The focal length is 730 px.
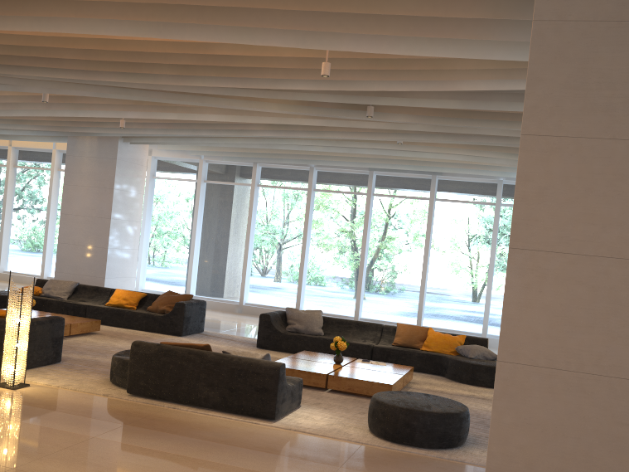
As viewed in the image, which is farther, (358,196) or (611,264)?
(358,196)

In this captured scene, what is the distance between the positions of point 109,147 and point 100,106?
11.7 ft

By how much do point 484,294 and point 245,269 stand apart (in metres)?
5.39

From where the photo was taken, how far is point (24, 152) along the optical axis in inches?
753

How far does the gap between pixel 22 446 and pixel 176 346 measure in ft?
7.19

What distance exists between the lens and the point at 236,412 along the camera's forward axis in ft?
23.8

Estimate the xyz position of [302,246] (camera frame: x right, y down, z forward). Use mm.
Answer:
(-283, 246, 16621)

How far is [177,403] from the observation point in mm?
7482

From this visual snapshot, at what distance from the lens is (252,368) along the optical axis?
7193mm

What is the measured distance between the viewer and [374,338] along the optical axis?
11.8 meters

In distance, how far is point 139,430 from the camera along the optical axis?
20.9ft

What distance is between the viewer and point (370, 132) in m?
11.5

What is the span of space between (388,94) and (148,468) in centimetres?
515

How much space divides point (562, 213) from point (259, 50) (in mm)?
4826

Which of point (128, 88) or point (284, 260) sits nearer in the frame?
point (128, 88)

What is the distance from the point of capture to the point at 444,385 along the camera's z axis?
33.5ft

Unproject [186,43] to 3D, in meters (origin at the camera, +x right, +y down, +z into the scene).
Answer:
(-1.42, -2.14, 8.19)

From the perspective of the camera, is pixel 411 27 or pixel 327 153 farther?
pixel 327 153

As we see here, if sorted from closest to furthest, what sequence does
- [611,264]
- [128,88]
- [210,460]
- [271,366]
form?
[611,264] < [210,460] < [271,366] < [128,88]

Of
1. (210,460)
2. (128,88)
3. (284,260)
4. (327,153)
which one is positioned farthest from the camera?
(284,260)

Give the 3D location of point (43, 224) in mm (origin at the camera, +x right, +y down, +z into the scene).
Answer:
(-7019, -300, 18892)

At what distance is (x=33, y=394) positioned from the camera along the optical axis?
7.28 m

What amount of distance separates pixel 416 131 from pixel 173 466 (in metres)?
6.98
